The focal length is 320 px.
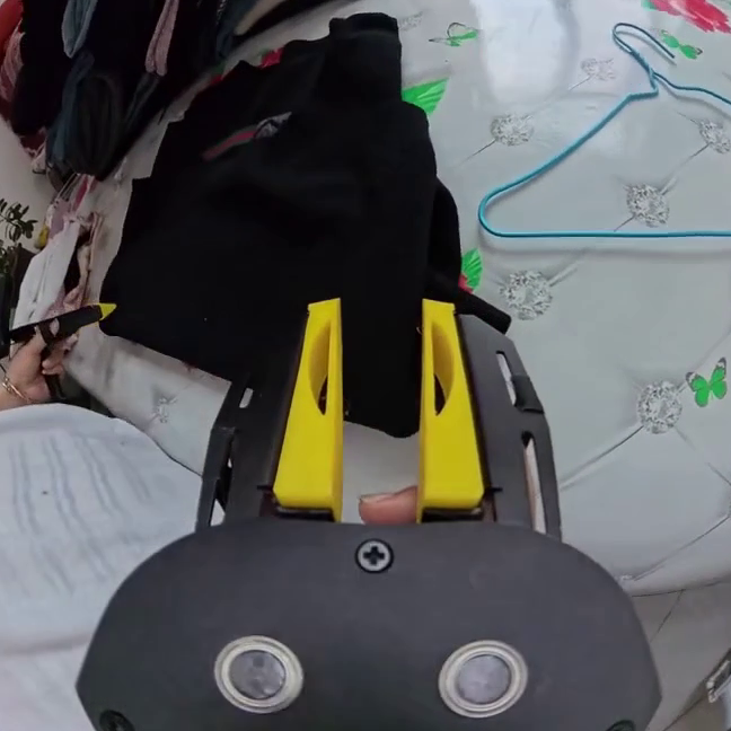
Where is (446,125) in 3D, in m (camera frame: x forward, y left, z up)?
(0.225, -0.076, 0.212)

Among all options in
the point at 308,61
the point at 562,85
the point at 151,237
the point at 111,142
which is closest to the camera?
the point at 562,85

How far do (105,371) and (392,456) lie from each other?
1.862ft

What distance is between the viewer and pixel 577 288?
0.188 metres

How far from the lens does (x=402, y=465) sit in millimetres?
239

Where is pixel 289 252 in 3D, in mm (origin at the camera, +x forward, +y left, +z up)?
(267, 69, 101)

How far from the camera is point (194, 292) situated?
1.047ft

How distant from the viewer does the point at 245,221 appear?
0.292 meters

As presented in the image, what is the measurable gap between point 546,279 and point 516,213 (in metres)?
0.056

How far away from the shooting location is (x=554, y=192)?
0.191 metres

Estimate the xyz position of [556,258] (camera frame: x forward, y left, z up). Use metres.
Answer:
(0.193, -0.138, 0.071)

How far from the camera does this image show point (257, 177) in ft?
0.929

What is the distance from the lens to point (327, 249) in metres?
0.249

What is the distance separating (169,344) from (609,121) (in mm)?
507

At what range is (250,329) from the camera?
286 millimetres

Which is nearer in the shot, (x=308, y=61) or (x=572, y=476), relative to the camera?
(x=572, y=476)

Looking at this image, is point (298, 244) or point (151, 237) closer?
point (298, 244)

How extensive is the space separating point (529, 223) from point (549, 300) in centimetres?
6.0

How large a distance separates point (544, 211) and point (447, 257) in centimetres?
8.5

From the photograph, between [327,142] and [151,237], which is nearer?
[327,142]

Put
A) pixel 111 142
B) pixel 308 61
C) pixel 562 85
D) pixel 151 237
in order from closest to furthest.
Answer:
pixel 562 85 < pixel 308 61 < pixel 151 237 < pixel 111 142

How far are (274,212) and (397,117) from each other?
14.7 cm

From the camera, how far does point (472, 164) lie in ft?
0.712
